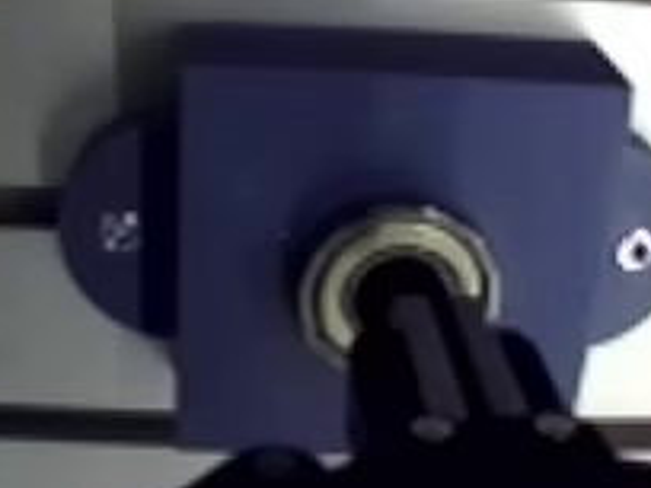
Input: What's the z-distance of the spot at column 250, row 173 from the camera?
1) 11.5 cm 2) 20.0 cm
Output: 2) 20.0 cm
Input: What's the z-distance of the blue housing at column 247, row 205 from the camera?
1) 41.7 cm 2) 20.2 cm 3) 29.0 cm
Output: 2) 20.2 cm
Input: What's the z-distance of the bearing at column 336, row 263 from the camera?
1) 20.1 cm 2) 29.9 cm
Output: 1) 20.1 cm
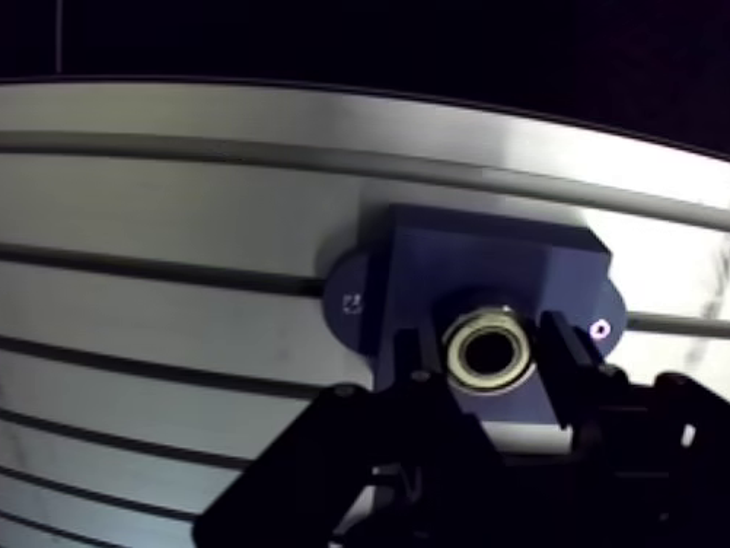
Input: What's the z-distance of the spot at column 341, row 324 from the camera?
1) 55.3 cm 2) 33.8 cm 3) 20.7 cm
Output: 3) 20.7 cm
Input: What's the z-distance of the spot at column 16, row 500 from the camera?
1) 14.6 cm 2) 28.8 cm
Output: 2) 28.8 cm
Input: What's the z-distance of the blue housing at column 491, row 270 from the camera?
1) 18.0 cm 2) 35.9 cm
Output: 1) 18.0 cm
